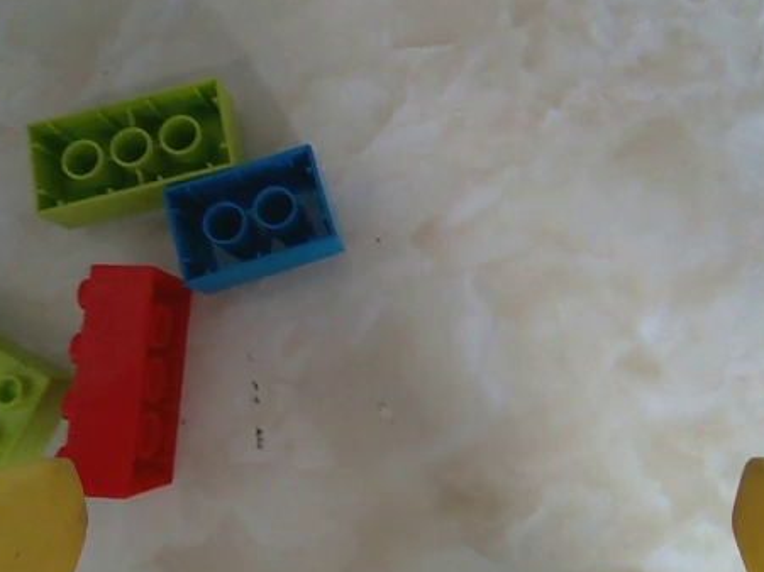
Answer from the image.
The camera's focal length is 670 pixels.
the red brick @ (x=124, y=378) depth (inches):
7.2
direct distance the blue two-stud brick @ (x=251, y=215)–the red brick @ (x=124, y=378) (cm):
6.0
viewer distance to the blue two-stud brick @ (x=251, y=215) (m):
0.208
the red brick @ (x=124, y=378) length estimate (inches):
2.5
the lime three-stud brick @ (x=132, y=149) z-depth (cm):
21.6
